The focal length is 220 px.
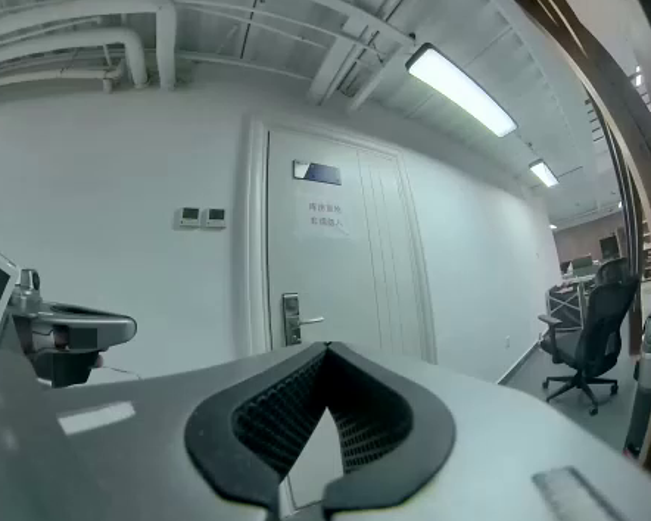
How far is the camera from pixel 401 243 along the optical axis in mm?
1286

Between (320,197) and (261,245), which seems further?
(320,197)

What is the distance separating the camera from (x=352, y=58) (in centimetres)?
88.0

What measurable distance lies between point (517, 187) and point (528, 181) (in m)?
0.588

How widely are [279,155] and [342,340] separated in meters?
0.969

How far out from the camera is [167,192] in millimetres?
804

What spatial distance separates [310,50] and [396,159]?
0.917 m

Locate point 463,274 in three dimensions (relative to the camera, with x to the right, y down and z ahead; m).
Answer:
(1.036, 0.120, 1.515)

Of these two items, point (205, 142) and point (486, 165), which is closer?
point (205, 142)

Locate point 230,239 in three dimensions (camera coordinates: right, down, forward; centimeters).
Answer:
(-40.0, -8.6, 89.4)

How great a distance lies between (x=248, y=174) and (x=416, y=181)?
1.146 metres

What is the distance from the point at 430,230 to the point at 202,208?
1.376 meters

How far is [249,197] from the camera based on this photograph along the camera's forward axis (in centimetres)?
94.1

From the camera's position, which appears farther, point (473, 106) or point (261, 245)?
point (473, 106)

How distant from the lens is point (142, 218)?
29.43 inches

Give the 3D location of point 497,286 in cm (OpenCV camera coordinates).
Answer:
(157.3, 26.6, 173.8)

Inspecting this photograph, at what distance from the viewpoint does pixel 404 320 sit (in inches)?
47.26

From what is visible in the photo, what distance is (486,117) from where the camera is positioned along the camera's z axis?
3.808ft

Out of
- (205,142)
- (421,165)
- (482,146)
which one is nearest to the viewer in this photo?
(205,142)

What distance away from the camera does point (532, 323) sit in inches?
80.57

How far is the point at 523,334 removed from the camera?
6.216 ft

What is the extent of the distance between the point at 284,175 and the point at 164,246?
63.3cm

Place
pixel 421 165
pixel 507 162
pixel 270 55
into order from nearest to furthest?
1. pixel 270 55
2. pixel 421 165
3. pixel 507 162
